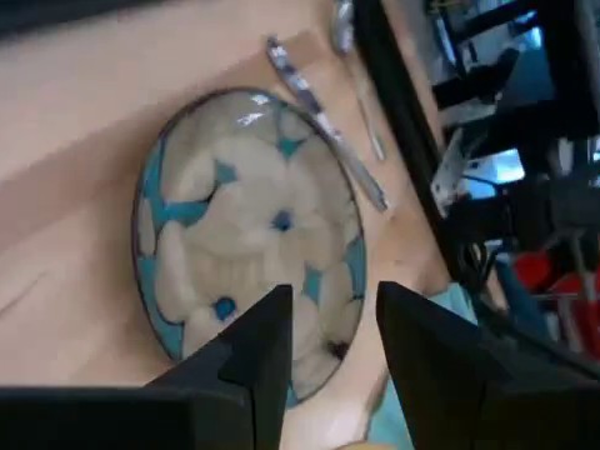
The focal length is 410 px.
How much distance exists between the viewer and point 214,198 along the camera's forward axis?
250 mm

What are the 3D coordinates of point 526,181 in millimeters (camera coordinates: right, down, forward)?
(277, -53, 490)

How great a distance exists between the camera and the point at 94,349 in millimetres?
187

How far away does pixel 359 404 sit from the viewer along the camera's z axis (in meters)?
0.352

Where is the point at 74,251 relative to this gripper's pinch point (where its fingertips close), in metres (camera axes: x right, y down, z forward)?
(-0.114, -0.008, 0.075)

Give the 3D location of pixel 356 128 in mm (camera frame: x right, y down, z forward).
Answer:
(55, -93, 392)

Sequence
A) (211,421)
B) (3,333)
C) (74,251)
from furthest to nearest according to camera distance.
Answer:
(74,251), (3,333), (211,421)

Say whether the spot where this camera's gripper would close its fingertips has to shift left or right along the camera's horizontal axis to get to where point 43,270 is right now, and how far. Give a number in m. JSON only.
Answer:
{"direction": "left", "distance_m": 0.121}

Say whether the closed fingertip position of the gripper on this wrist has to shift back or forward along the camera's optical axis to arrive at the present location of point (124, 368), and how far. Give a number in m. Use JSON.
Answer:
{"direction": "forward", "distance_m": 0.087}

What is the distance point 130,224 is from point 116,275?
2.7cm

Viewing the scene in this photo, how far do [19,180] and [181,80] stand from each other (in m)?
0.107

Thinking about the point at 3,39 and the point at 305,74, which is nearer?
the point at 3,39

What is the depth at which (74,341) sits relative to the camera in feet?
0.592

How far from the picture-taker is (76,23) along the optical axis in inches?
7.67

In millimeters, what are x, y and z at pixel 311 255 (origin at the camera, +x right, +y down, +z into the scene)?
(9, 24, 319)

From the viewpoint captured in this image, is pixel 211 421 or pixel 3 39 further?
pixel 3 39

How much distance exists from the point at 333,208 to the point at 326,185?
0.020 metres

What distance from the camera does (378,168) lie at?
16.45 inches

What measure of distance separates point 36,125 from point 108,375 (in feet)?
0.389

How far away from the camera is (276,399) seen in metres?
0.075

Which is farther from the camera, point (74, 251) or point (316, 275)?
point (316, 275)

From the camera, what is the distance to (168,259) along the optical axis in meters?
0.221

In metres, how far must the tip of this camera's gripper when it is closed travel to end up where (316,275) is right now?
0.212

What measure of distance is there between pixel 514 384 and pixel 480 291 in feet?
1.875

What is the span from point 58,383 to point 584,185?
0.532m

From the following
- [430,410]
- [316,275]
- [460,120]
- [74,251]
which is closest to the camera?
[430,410]

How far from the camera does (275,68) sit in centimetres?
30.7
